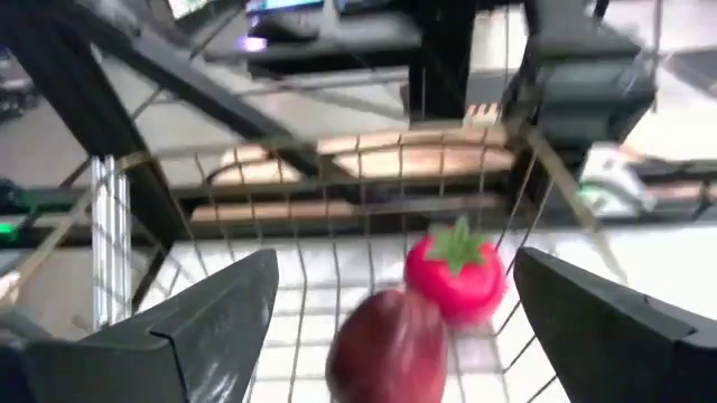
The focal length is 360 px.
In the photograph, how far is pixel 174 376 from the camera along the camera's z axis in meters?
0.059

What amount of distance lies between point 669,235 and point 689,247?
16 millimetres

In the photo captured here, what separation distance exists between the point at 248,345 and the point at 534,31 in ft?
0.893

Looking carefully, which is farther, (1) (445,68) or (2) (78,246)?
(1) (445,68)

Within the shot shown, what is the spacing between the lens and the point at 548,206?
320 mm

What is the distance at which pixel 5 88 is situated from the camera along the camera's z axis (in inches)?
76.94

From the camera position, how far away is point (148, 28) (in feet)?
0.747

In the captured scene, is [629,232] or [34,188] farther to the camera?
[34,188]

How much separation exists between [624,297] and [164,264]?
0.336m

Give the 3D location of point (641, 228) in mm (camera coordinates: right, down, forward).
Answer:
(241, 22, 308)

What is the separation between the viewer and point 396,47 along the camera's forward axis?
0.525 metres

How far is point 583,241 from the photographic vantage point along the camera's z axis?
0.306 meters

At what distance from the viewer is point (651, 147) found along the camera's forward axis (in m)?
0.361

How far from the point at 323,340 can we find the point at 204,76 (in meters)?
0.202

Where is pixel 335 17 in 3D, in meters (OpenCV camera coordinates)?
(-0.043, -0.318, 0.617)

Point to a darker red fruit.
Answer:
(391, 347)

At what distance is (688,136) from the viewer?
370 millimetres

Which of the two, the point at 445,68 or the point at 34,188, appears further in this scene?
the point at 445,68
